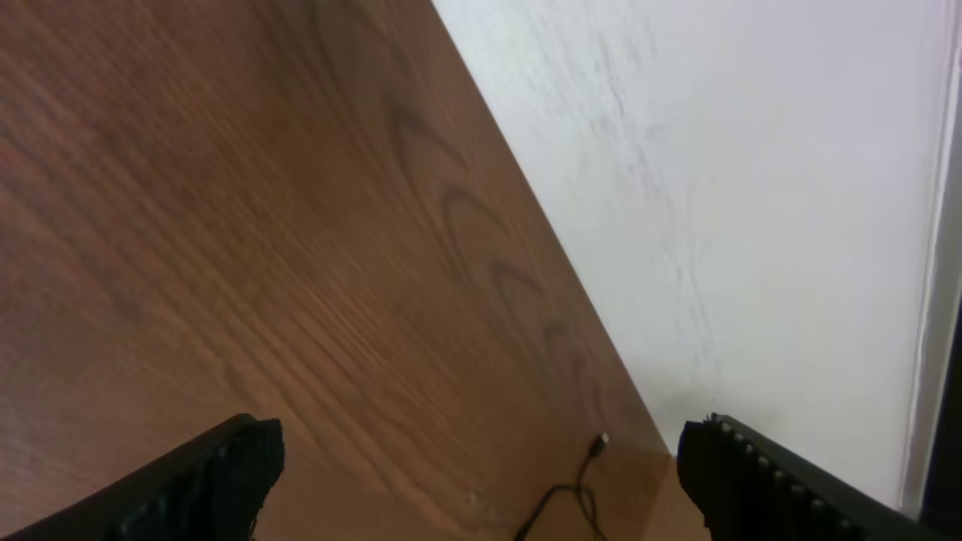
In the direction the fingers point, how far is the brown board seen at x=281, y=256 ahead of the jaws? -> 25.2cm
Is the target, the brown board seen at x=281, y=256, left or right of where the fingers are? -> Left
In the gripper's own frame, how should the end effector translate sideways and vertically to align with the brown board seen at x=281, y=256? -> 14.7cm left, 7.4cm down
